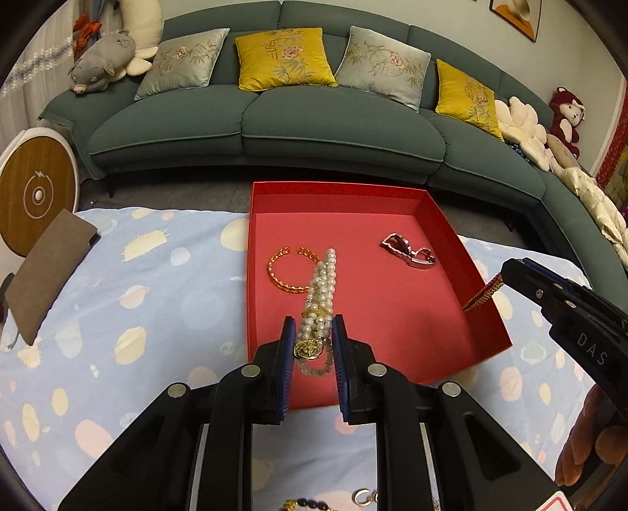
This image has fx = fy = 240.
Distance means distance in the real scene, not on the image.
Kindly provide the distance between the point at (x=322, y=82) and the point at (x=207, y=278).
=> 1003 millimetres
Estimate the depth separation of the point at (x=245, y=63) relative to the point at (x=157, y=342).
=> 572 millimetres
Estimate how far from the lens the point at (x=457, y=151) is.
=> 715 millimetres
Which one is more in the foreground, the point at (x=191, y=227) or the point at (x=362, y=57)?
=> the point at (x=191, y=227)
